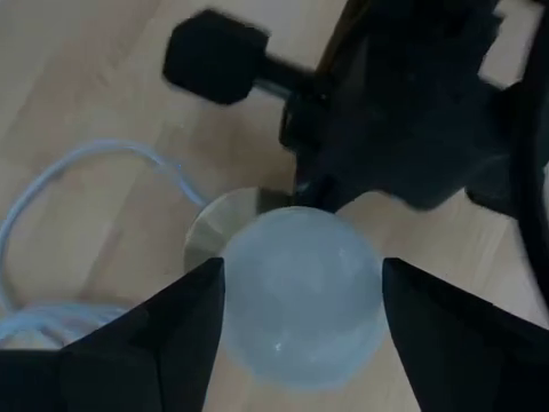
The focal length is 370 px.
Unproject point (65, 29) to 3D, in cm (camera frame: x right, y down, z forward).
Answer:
(-13.6, -11.5, 23.8)

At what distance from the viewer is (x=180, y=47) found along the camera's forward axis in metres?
0.15

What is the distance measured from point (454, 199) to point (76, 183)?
0.26m

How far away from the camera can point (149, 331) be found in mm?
64

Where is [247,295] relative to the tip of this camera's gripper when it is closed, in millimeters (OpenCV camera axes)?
(-16, 8, 2)

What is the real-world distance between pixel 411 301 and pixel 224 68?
0.12 metres

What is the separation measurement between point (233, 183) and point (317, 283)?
15.1 centimetres

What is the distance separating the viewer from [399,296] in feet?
0.31

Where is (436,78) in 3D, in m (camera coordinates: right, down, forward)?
(0.049, -0.039, 0.114)

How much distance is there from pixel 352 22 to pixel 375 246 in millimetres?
161

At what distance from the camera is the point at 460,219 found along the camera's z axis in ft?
0.91

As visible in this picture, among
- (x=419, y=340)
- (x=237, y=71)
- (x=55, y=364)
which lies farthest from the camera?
(x=237, y=71)

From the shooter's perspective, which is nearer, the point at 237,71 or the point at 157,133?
the point at 237,71

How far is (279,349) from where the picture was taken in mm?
110

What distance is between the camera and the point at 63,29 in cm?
23.8

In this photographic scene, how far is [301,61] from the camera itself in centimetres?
26.3

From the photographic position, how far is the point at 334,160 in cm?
13.7

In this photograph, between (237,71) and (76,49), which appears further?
(76,49)

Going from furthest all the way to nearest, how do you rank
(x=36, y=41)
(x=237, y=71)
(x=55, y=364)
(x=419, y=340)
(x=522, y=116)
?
(x=36, y=41) → (x=237, y=71) → (x=522, y=116) → (x=419, y=340) → (x=55, y=364)

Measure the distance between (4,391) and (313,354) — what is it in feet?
0.29

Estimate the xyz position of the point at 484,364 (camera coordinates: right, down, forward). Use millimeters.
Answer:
(36, 27, 63)

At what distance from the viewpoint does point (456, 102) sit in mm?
111

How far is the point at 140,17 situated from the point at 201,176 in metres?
0.11

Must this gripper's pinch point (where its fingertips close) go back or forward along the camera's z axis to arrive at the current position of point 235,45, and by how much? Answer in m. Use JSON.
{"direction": "forward", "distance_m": 0.047}

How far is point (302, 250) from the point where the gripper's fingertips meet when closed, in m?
0.007

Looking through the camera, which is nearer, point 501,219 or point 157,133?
point 157,133

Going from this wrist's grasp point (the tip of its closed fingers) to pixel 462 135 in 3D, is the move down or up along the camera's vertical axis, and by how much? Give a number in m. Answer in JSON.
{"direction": "up", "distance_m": 0.040}
